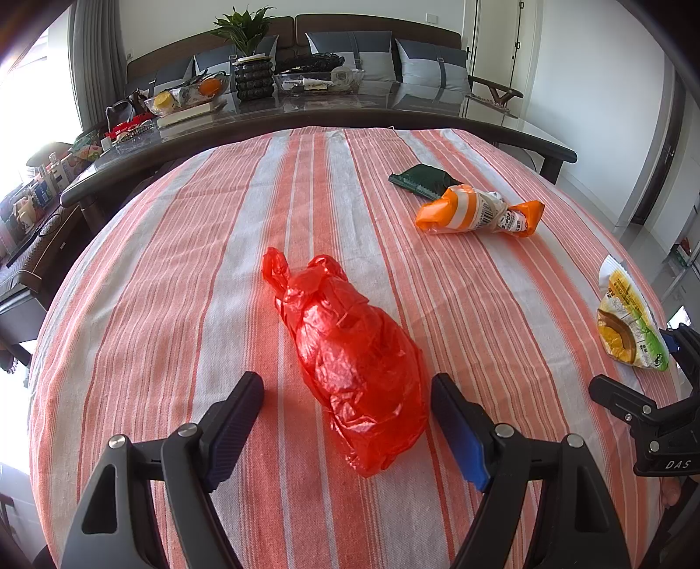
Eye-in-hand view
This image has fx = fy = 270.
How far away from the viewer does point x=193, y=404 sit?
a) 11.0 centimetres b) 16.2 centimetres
a
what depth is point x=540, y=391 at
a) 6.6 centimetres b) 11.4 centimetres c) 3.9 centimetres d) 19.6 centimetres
b
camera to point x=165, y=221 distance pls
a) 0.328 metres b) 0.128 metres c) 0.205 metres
c
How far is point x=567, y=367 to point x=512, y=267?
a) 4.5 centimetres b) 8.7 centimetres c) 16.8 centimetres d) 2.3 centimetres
b
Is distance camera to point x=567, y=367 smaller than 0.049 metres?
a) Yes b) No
b
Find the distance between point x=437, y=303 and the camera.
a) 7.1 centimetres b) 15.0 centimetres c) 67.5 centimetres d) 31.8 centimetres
b
